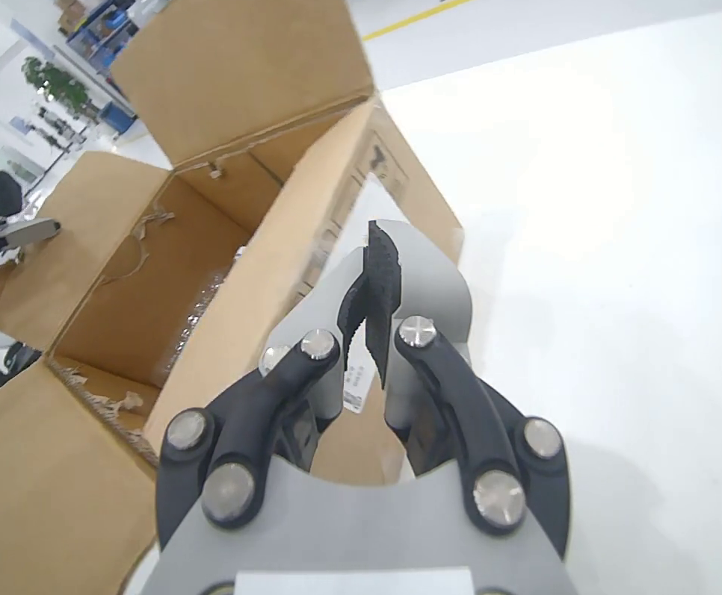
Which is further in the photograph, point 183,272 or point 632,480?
point 183,272

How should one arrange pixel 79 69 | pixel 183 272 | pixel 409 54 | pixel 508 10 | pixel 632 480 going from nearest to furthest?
1. pixel 632 480
2. pixel 183 272
3. pixel 508 10
4. pixel 409 54
5. pixel 79 69

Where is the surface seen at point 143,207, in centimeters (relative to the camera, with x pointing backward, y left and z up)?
(-38.0, 23.9, 9.7)

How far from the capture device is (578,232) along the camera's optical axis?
266 millimetres

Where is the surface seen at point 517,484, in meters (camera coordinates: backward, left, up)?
(-0.064, -0.026, -0.032)

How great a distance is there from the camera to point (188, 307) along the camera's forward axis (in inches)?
16.76

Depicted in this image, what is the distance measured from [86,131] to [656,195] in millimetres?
7233

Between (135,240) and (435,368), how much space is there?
40.1cm

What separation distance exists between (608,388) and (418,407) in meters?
0.189

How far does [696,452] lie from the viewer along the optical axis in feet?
0.589

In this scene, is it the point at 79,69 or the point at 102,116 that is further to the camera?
the point at 102,116

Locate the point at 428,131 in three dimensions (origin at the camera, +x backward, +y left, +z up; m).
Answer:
(-0.428, -0.081, 0.208)

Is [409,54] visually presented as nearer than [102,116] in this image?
Yes

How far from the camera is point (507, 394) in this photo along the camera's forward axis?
250 mm

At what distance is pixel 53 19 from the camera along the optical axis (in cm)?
387.3

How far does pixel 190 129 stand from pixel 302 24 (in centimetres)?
18.4

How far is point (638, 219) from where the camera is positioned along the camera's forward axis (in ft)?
0.797

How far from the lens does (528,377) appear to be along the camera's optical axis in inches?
9.70

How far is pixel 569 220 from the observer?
0.901 ft

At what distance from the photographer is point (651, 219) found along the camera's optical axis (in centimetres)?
23.8

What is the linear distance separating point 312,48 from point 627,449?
308 mm

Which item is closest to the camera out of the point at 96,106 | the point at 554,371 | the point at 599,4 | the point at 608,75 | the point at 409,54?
the point at 554,371

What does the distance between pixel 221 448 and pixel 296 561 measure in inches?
0.87
